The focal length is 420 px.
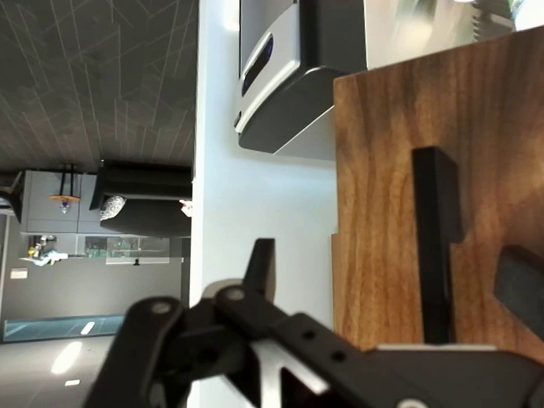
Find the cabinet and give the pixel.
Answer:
[508,187]

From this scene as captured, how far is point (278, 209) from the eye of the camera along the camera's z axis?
38.74 inches

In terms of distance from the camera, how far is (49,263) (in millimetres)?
6497

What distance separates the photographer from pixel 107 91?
3.494m

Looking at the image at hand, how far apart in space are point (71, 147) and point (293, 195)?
4430 millimetres

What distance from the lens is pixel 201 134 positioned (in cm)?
97.7

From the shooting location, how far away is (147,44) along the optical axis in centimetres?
281.4

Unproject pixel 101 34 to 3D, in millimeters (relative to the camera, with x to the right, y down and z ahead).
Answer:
(-1062, -1067, 2719)

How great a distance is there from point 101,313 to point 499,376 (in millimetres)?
7232

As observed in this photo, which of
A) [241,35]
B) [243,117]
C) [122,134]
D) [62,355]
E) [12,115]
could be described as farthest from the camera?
[62,355]

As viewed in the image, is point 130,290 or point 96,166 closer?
point 96,166

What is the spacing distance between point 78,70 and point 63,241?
3.769 meters

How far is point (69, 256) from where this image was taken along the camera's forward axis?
6.403 m

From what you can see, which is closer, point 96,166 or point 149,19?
point 149,19

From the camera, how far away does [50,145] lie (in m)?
4.741

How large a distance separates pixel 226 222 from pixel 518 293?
0.831 meters

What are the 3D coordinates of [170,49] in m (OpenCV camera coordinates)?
(-0.678, -1.044, 2.873)

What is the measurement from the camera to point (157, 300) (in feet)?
0.361
